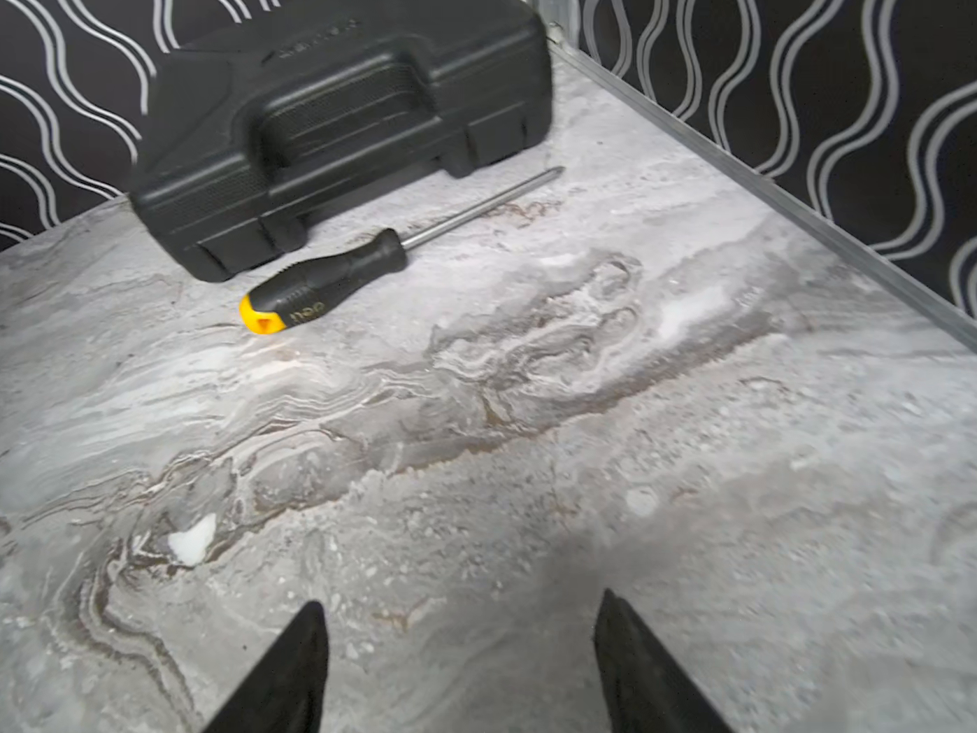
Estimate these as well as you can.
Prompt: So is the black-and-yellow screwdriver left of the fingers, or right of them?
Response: Left.

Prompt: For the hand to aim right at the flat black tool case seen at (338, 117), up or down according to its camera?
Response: Up.

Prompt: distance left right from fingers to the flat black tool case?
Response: Left 79 mm.

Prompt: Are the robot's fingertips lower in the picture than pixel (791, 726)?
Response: No.

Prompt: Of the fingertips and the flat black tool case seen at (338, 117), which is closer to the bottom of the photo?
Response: The fingertips.

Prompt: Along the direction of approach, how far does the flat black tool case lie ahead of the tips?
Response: 235 mm.

